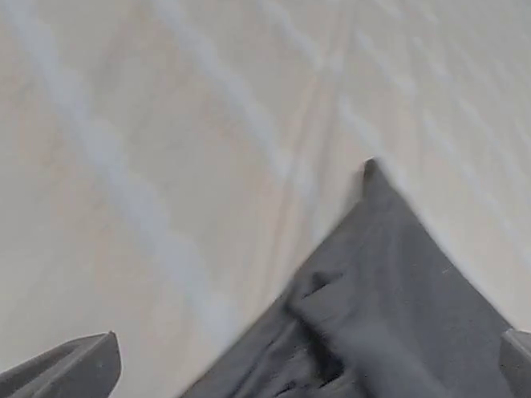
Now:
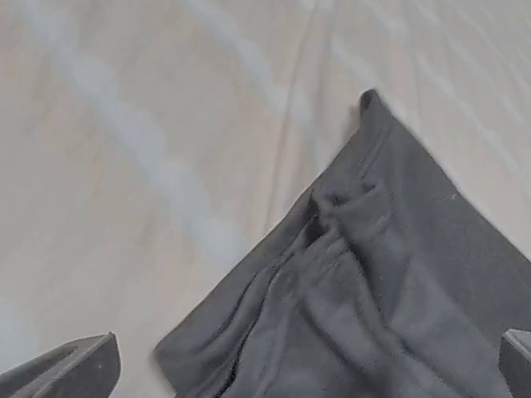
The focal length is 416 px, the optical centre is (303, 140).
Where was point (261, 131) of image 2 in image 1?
[265, 202]
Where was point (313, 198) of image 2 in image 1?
[312, 274]
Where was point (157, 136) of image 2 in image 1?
[163, 208]
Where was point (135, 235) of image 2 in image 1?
[137, 309]
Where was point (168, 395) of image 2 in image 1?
out of view
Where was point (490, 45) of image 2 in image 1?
[498, 98]
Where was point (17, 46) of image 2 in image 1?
[29, 109]
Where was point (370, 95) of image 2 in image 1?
[373, 164]
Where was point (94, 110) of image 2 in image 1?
[102, 180]
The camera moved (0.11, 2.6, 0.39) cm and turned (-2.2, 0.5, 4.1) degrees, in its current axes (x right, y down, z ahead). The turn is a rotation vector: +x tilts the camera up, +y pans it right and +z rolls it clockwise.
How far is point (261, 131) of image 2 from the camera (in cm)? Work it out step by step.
In image 1: (265, 202)
Lens distortion: small
Without the rotation = (265, 202) rotated by (2.2, -0.5, -4.1) degrees = (265, 188)
Disparity in y = 188 - 131 = 57 px
Pixels from centre = 188 - 140 = 48 px
Depth = (focal length · move down - pixels from centre · move ahead) / disparity = (416 · 2.6 - 48 · 0.39) / 57 = (1081.6 - 18.72) / 57 = 1062.88 / 57 = 18.6 cm
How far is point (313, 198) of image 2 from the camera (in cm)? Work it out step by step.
In image 1: (312, 274)
Lens distortion: small
Without the rotation = (312, 274) rotated by (2.2, -0.5, -4.1) degrees = (317, 256)
Disparity in y = 256 - 198 = 58 px
Pixels from centre = 256 - 140 = 116 px
Depth = (focal length · move down - pixels from centre · move ahead) / disparity = (416 · 2.6 - 116 · 0.39) / 58 = (1081.6 - 45.24) / 58 = 1036.36 / 58 = 17.9 cm
